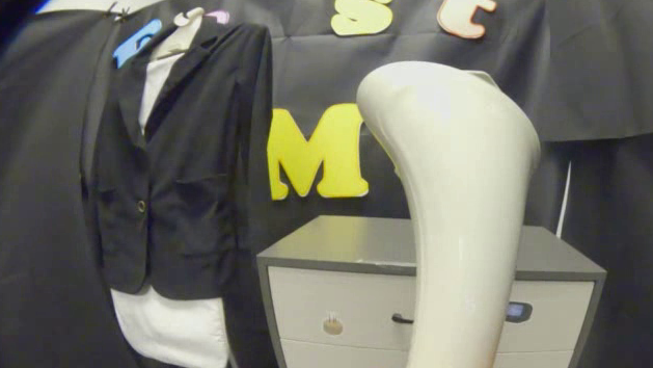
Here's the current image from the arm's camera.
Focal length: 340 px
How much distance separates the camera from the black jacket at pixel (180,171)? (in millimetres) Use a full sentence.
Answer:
The camera's distance to the black jacket at pixel (180,171) comes out to 596 mm.
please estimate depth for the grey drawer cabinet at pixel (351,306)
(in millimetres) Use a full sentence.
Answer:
From the viewpoint of this photo, the grey drawer cabinet at pixel (351,306) is 468 mm away.
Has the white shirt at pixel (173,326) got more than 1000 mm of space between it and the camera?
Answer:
No
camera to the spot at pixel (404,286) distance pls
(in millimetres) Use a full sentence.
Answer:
Relative to the camera, the spot at pixel (404,286) sits at a depth of 439 mm.
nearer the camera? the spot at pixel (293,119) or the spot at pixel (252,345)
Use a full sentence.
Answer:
Weighing the spot at pixel (293,119) against the spot at pixel (252,345) for camera distance, the nearer is the spot at pixel (252,345).
